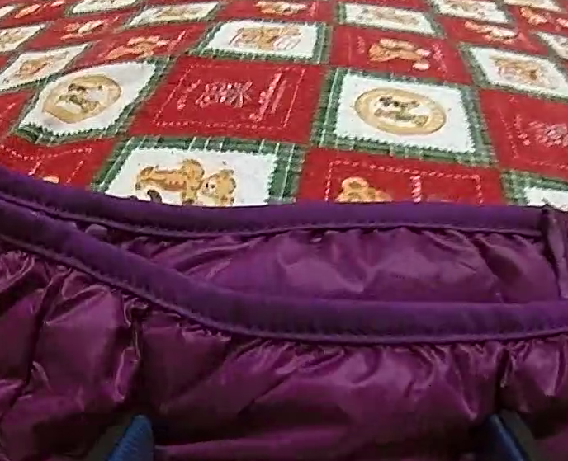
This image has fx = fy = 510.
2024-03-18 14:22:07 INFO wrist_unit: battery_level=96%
Q1. What's the depth to the surface at (45, 301) in centimeters? Round it. Number only.
A1. 12

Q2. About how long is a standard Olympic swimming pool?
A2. A standard Olympic swimming pool is 50 metres long.

Q3. distance from camera to the surface at (417, 12) in centimeters? Round it. Number only.
A3. 45

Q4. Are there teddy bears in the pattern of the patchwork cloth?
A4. Yes, some of its squares show teddy bears.

Q5. Which lies at a shorter distance from the camera: the surface at (297, 28) or the purple puffer jacket at (359, 340)?
A5. purple puffer jacket at (359, 340)

Q6. How much distance lies between the surface at (45, 301) and the purple puffer jacket at (359, 340), point to point in centimeters? Round it. Number only.
A6. 8

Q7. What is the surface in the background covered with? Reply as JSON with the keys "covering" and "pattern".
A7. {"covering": "cloth", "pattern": "red and white squares with green borders"}

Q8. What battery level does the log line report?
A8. The log line reports a battery level of 96%.

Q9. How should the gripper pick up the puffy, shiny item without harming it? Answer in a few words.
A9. Pinch gently, avoid snagging the fabric.

